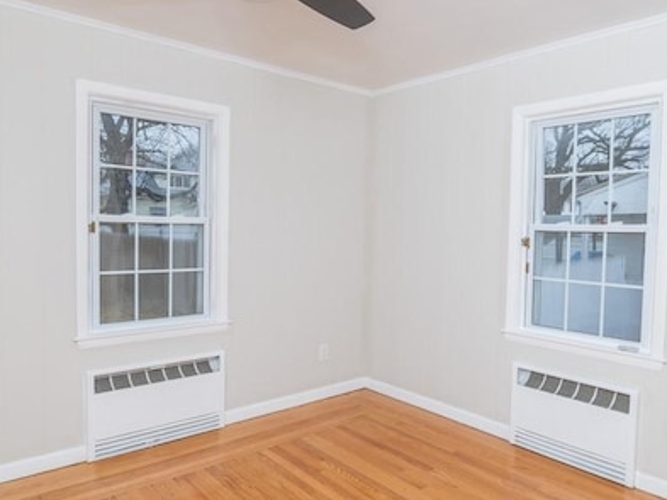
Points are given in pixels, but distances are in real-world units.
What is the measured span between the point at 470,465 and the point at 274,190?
92.0 inches

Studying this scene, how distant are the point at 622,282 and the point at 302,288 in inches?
89.5

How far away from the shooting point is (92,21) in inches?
121

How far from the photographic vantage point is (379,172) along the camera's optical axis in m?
4.44

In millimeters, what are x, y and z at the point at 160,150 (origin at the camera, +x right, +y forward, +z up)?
(-1144, 3463, 665)

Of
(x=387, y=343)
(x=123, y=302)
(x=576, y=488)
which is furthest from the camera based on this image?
(x=387, y=343)

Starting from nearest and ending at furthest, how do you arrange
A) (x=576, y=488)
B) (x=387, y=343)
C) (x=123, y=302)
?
(x=576, y=488) → (x=123, y=302) → (x=387, y=343)

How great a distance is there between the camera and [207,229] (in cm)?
366

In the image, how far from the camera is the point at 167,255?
352 cm

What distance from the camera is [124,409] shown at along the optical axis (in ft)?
10.7

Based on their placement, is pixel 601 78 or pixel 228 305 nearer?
pixel 601 78

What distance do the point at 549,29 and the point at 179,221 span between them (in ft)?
8.60

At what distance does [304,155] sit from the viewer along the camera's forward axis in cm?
410

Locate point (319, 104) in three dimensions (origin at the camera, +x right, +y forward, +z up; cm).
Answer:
(-10, 416, 118)

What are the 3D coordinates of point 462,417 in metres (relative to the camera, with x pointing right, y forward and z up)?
(0.96, 3.75, -1.24)

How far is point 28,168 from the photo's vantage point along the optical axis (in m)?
2.94

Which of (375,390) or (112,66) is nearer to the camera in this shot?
(112,66)

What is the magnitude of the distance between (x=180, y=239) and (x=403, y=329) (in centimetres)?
191

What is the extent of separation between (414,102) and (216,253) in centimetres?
197

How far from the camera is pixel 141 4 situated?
282 cm

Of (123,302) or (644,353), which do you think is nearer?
(644,353)

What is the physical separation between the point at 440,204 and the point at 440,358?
47.0 inches

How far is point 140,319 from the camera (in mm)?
3413
